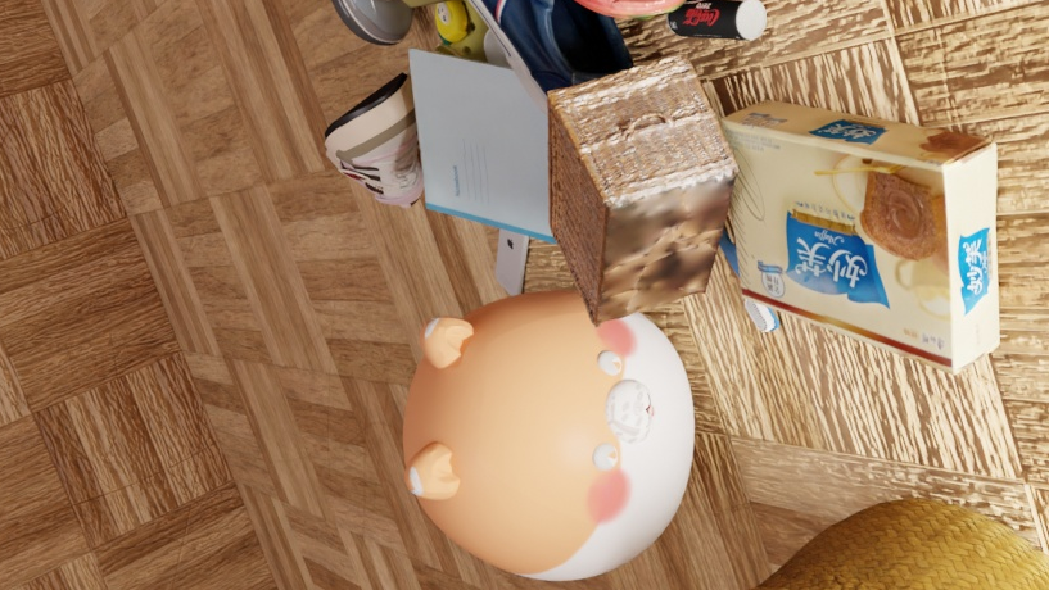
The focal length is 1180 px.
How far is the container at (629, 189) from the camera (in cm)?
93.1
